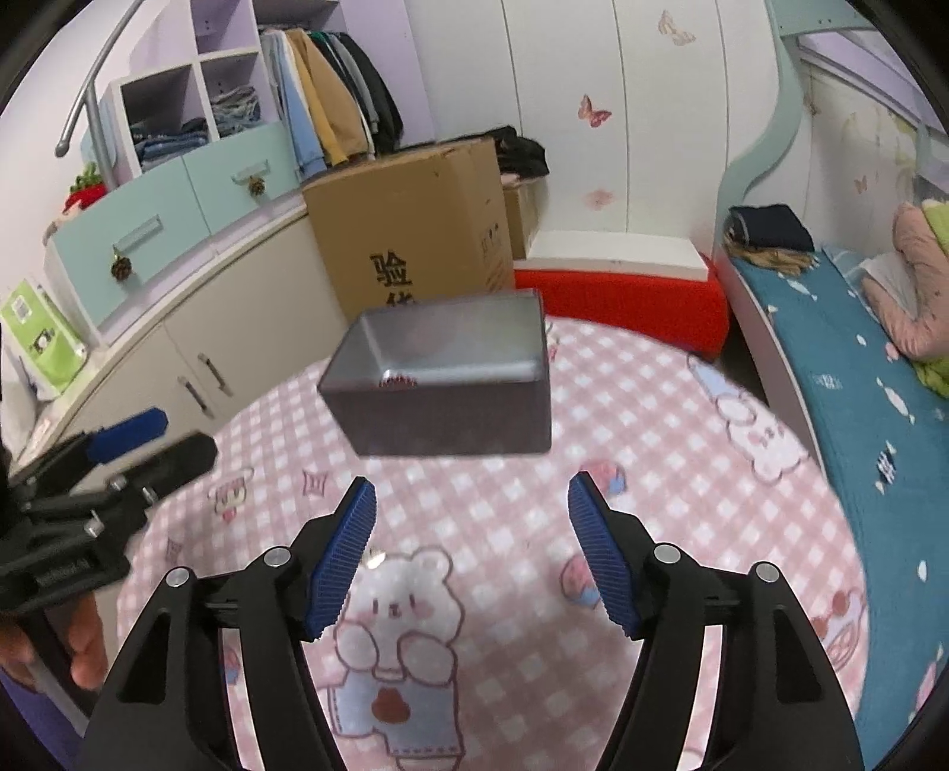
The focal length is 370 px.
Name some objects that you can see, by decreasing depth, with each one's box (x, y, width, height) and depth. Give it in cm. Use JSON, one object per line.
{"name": "cardboard box", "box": [504, 180, 36, 80], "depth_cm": 111.2}
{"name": "red cushion", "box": [515, 265, 214, 96], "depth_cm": 108.2}
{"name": "folded dark clothing", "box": [456, 126, 93, 53], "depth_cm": 102.6}
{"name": "tan jacket", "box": [286, 29, 82, 136], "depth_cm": 82.4}
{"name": "cardboard box", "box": [303, 140, 211, 183], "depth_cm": 77.5}
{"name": "gray storage box", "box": [319, 292, 233, 165], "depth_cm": 31.0}

